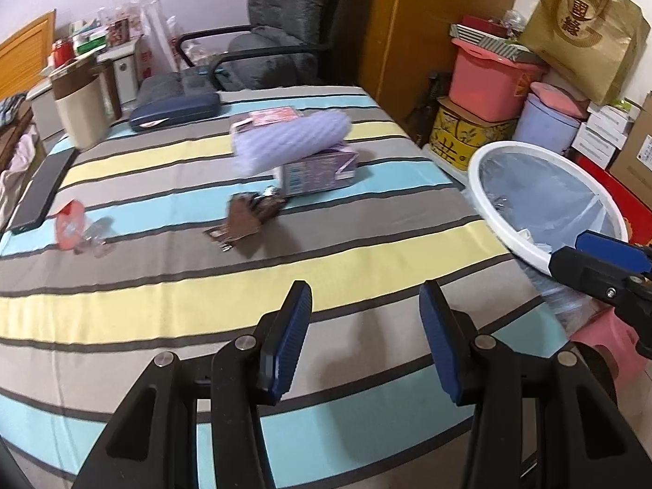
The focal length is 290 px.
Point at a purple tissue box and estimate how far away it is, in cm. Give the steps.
Pixel: (330, 169)
Edges: (280, 189), (358, 159)
Size in pixels = √((358 - 280)² + (189 - 159)²) = 84 px
Actual size ≈ 7.6 cm
Distance from the camera = focal length × actual size / size in pixels = 290 × 7.6 / 84 = 26.2 cm
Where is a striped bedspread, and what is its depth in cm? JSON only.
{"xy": [367, 417], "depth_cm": 13.2}
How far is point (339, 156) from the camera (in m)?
0.249
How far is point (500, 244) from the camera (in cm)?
25.2
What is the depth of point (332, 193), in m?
0.267
